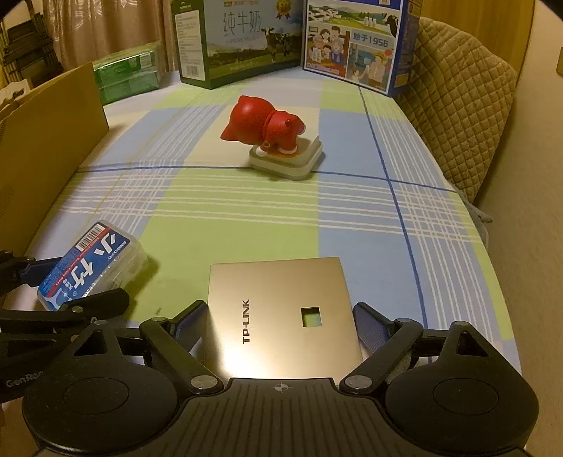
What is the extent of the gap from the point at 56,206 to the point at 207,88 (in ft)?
1.142

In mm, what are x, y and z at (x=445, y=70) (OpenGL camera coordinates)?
(388, 411, -430)

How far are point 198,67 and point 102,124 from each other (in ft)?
0.703

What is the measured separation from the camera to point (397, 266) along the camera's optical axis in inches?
7.36

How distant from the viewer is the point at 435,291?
0.565ft

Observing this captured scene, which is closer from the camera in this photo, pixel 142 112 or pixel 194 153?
pixel 194 153

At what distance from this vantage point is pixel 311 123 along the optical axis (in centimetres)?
33.2

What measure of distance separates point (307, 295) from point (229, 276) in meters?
0.046

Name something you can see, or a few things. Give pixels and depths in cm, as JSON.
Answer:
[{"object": "red cat figurine", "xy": [266, 125], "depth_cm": 21.2}, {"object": "gold TP-LINK panel", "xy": [282, 309], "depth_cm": 13.7}, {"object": "plaid tablecloth", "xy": [246, 218], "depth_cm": 21.7}, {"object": "green pack", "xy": [130, 70], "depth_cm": 39.3}]

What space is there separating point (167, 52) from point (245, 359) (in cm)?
159.5

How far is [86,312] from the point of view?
4.43 inches

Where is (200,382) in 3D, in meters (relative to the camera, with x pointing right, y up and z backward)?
(-0.020, -0.035, -0.057)

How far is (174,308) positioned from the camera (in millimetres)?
162

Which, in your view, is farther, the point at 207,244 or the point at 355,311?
the point at 207,244

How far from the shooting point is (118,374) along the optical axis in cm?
5.2

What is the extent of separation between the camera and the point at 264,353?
0.122 m

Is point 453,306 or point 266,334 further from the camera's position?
point 453,306

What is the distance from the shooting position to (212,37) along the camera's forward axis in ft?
1.149
